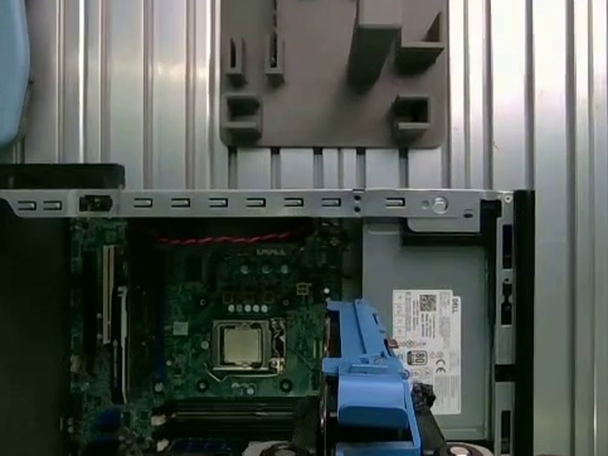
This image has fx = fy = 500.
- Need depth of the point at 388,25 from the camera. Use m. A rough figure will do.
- 0.31m.
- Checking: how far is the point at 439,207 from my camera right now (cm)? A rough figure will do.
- I'd say 29cm.
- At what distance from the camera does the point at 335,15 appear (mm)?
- 448mm, roughly.
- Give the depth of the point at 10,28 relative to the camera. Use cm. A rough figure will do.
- 43cm or so.
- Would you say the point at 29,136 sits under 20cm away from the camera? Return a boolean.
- false
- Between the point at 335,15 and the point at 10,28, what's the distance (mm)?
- About 279mm.
